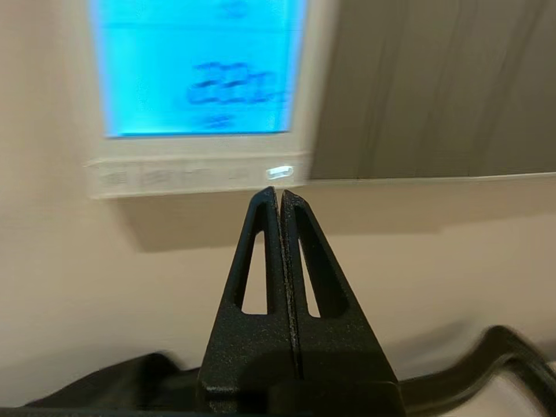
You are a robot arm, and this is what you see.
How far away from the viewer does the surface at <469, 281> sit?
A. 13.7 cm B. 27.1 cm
B.
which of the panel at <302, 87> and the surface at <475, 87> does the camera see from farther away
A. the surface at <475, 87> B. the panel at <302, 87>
A.
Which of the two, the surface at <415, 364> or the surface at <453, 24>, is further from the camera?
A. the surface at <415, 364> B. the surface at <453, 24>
A.
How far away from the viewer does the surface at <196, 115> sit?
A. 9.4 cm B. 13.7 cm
B.
